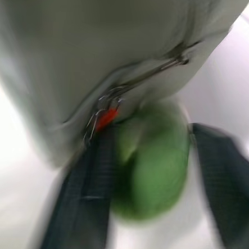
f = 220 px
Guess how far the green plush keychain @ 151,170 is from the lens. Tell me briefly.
Relative to the camera, the green plush keychain @ 151,170 sits at a depth of 79 millimetres.

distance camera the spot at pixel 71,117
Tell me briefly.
The spot at pixel 71,117 is at a depth of 73 millimetres.

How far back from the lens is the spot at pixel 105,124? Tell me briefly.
Measured from the camera, the spot at pixel 105,124 is 84 millimetres away.

